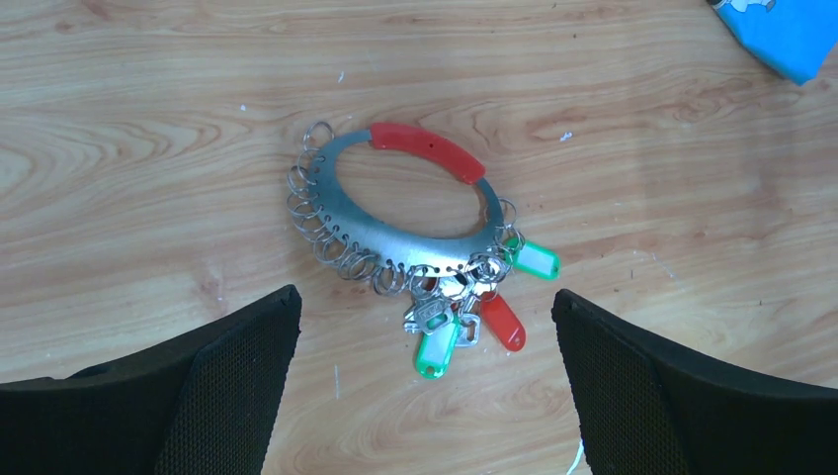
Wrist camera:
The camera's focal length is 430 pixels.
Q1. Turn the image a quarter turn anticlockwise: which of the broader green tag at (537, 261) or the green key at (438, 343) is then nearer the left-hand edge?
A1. the broader green tag

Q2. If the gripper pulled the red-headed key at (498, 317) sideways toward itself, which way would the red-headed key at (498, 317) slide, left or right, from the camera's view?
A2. left

